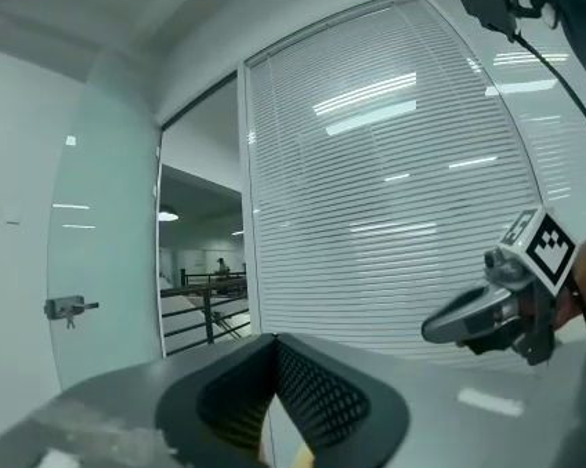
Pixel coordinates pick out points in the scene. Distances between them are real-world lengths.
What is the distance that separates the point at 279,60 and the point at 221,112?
157.8 cm

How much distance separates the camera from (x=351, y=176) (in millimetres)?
781

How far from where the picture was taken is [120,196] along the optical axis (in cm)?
98.3

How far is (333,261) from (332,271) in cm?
3.7

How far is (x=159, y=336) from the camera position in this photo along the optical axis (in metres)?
1.217

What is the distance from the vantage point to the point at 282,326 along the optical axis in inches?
32.71

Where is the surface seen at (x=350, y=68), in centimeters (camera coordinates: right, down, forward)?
(28.3, -75.2, 79.4)

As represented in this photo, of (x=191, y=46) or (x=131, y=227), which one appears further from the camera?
(x=191, y=46)

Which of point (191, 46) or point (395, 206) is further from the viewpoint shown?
point (191, 46)

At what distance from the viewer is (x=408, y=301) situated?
66.8 centimetres

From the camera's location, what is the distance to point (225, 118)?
92.48 inches

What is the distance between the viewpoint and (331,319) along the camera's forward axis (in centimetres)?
76.5

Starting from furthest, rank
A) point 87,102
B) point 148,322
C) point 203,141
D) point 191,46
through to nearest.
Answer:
point 203,141 > point 191,46 > point 148,322 > point 87,102

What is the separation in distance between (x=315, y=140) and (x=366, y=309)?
0.704 metres

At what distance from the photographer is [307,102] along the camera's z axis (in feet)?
2.868

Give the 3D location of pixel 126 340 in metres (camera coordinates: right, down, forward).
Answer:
(-0.907, 0.614, 0.880)

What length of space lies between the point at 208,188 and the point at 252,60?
5.316 feet

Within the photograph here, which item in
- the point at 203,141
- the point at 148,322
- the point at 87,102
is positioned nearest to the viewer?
the point at 87,102

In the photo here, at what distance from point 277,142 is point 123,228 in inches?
39.77

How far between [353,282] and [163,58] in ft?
8.769

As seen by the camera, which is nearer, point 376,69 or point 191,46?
point 376,69

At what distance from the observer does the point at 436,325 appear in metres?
0.200

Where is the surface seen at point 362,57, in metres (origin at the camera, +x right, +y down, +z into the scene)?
(0.345, -0.806, 0.771)
